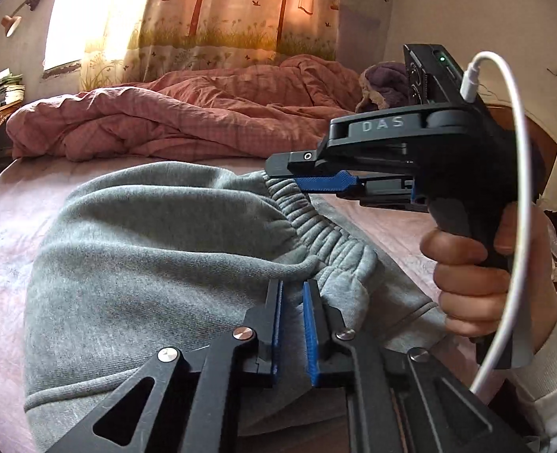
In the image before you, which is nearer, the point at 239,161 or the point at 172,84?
the point at 239,161

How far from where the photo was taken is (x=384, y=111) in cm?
8.8

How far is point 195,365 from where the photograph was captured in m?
0.065

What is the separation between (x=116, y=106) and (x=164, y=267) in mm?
485

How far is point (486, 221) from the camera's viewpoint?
0.094 metres

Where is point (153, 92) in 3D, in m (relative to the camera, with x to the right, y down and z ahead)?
(-0.272, -0.286, 0.413)

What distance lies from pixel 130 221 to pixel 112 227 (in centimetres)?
1.4

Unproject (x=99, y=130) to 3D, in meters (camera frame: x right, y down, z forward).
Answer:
(-0.390, -0.205, 0.389)

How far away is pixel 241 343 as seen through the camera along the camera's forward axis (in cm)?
7.1

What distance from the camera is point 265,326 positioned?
0.278 feet

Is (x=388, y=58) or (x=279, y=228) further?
(x=388, y=58)

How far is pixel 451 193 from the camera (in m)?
0.101

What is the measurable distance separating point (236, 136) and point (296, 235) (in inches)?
14.20

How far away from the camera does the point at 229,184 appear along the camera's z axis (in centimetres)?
17.5

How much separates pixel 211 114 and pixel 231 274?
418 millimetres

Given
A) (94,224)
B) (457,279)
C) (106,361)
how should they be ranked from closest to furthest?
(106,361)
(457,279)
(94,224)

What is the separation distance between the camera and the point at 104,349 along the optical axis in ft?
0.255

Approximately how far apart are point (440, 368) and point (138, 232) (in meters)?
0.167

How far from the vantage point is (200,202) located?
15.0 cm

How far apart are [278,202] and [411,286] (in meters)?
0.131

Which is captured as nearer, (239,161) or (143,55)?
(239,161)

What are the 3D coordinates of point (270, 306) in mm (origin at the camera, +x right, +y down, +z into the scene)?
(-3, 34, 98)

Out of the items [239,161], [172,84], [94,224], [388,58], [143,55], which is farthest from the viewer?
[388,58]
